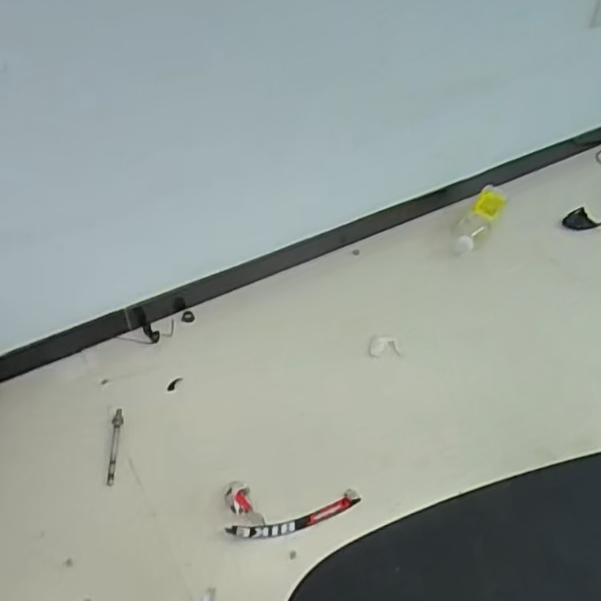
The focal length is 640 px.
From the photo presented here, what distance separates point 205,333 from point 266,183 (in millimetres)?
271

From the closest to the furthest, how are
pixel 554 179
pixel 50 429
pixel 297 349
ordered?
pixel 50 429 → pixel 297 349 → pixel 554 179

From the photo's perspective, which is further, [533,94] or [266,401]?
[533,94]

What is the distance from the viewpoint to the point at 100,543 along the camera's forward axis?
771mm

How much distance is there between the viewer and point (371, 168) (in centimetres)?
105.7

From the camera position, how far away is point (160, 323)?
3.305 feet

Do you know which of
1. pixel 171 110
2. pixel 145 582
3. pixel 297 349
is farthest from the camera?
pixel 297 349

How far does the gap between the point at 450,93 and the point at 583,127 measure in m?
0.376

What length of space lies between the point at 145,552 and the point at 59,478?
0.527 feet

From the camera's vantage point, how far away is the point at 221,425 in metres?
0.894

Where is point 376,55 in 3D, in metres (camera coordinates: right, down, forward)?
(0.103, -0.331, 0.859)

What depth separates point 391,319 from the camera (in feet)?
3.335

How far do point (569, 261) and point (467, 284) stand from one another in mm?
214

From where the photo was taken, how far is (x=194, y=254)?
3.165 ft

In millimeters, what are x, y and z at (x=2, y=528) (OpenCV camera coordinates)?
(-364, 279, 777)

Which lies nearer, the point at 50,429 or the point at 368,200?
the point at 50,429

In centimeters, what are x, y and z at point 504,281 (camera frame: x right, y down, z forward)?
(35.2, -3.3, 109.5)

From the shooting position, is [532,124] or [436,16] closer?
[436,16]

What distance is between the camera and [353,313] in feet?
3.357

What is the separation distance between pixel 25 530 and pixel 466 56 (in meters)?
0.932

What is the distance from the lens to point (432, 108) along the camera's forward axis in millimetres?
1054

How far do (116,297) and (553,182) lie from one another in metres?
0.856

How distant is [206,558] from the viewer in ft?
2.490
